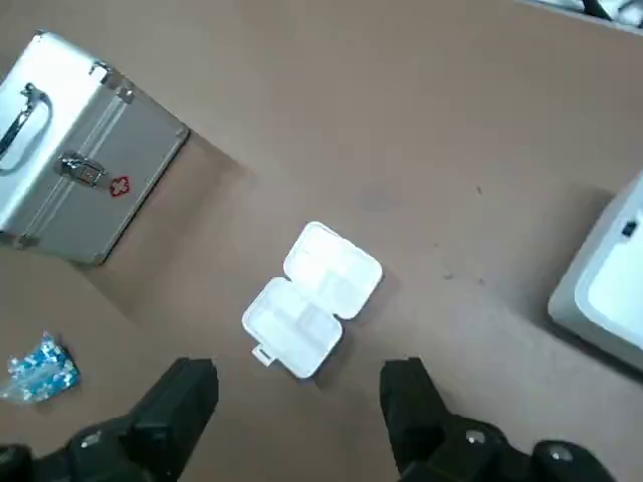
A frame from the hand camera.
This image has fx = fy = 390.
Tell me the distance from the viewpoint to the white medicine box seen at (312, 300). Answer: 447 mm
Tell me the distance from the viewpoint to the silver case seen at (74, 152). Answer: 455 mm
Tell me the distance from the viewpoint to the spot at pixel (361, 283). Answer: 428 mm
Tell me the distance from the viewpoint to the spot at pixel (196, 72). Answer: 606 mm
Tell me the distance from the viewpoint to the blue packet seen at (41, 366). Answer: 531 mm
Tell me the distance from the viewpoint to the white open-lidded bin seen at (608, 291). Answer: 281 mm
